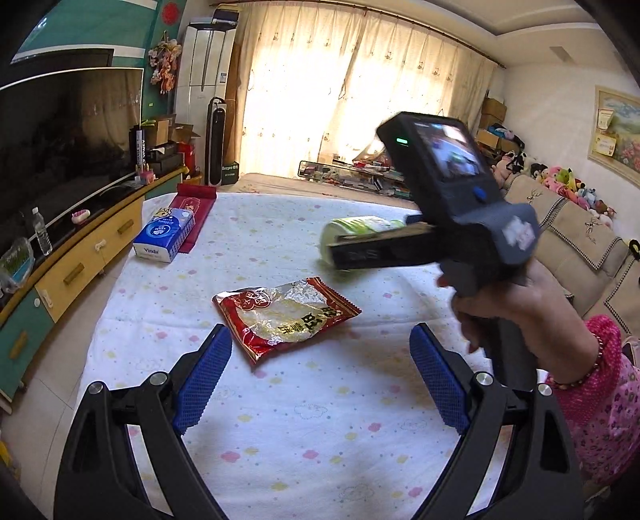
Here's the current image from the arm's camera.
Say the depth of the point at (282, 103). (Unit: mm) Just the number. -> 2234
Camera-to-point at (357, 229) range in mm? Just the number. -> 253
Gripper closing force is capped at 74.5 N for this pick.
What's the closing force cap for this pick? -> 74.5 N
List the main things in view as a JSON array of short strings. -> ["television", "TV cabinet", "curtains", "table with cloth", "snack packet", "blue and white box", "green and white cylindrical container", "handheld gripper device", "sofa", "stuffed toys", "framed picture", "cardboard boxes"]
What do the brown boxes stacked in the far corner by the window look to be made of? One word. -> Cardboard
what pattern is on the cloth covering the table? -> small pastel dots on white
Note to self: check how much farther the point at (384, 307) is from the camera than the crinkled snack wrapper at (284, 316). (Unit: mm) Just the number. -> 44
From the camera, how far is the tissue pack at (164, 236) in mm? Just the number. -> 234
